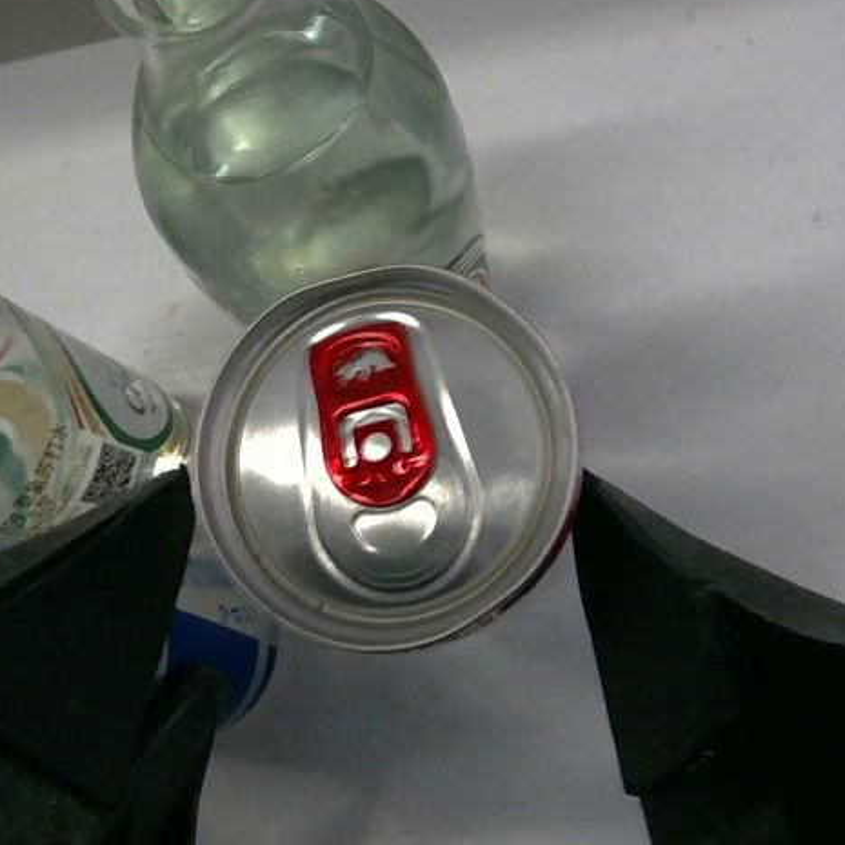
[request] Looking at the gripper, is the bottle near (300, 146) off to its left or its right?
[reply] left
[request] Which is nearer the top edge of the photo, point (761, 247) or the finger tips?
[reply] Point (761, 247)
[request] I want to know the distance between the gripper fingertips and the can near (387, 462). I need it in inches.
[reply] 2.2
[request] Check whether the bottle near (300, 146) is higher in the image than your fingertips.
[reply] Yes
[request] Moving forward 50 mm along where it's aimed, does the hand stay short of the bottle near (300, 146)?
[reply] No
